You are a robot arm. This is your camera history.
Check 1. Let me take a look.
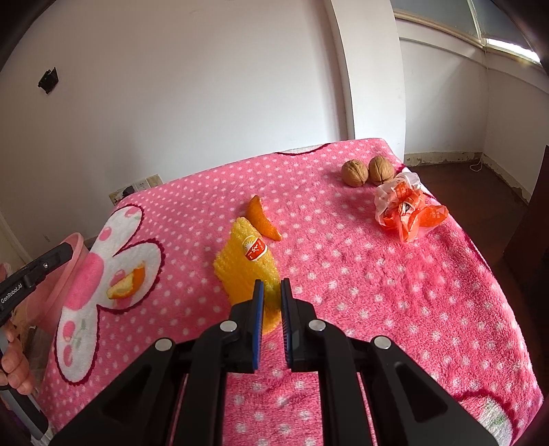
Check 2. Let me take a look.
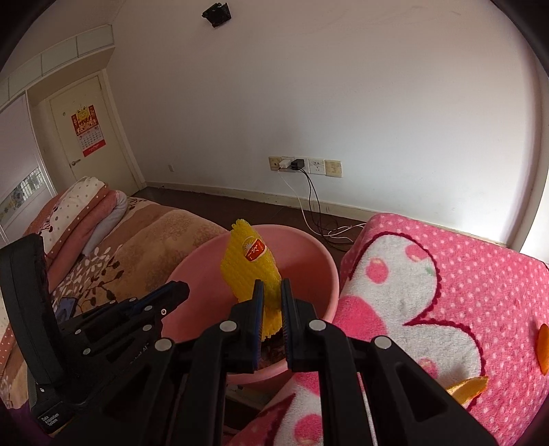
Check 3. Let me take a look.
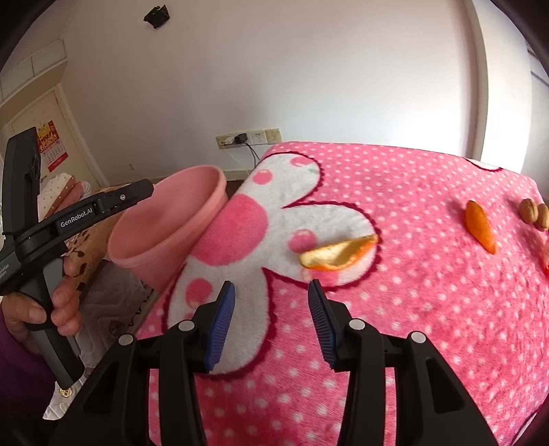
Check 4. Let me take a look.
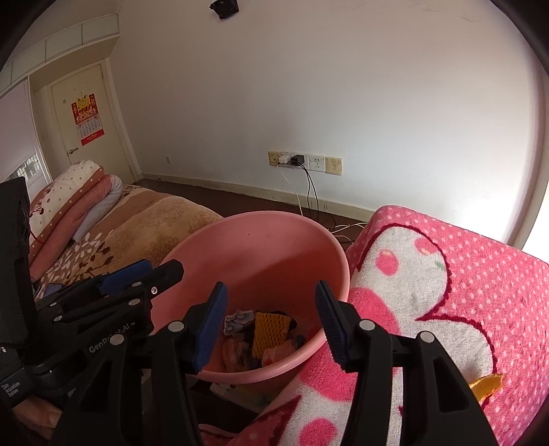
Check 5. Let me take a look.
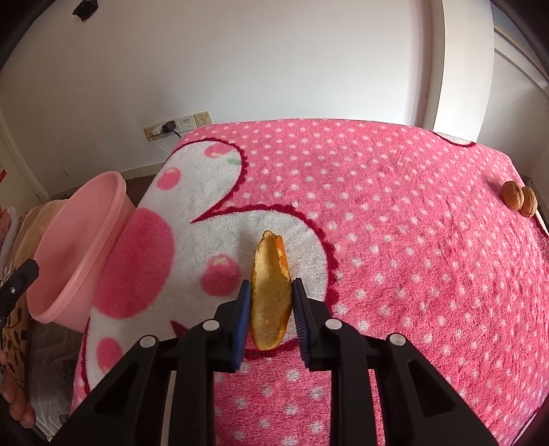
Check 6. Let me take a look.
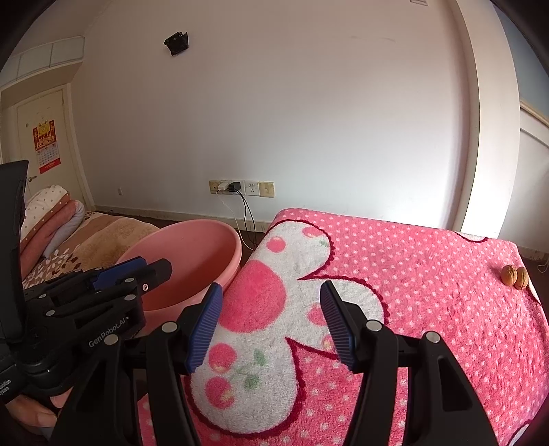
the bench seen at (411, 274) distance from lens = 9.4 inches
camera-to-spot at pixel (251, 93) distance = 34.0 inches
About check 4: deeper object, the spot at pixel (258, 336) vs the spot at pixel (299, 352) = The spot at pixel (258, 336)
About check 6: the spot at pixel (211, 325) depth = 3.6 inches
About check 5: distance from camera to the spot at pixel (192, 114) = 32.9 inches
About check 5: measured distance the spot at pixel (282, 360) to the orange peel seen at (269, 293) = 1.5 inches
